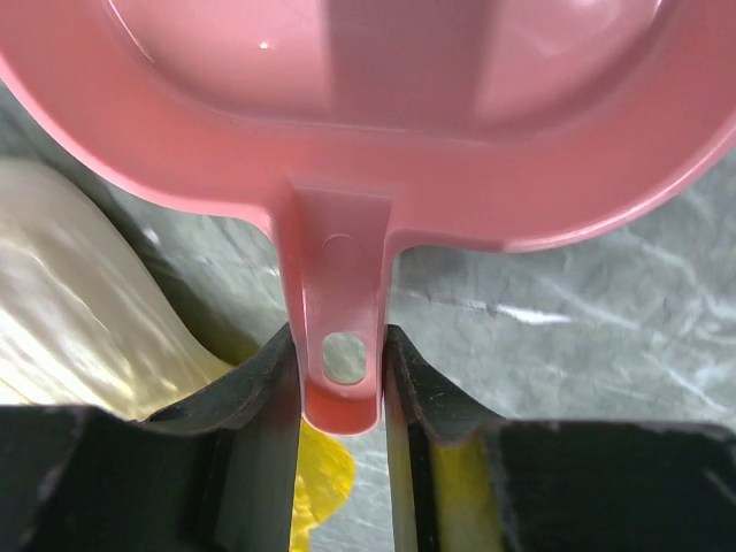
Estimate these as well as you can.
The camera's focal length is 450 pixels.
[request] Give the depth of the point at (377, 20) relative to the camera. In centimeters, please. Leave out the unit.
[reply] 9.4
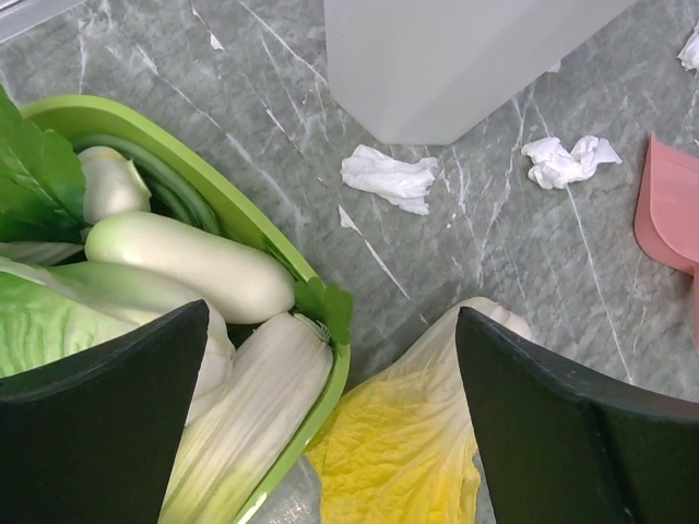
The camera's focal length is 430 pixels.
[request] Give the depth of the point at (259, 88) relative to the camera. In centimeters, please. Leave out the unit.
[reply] 37.3
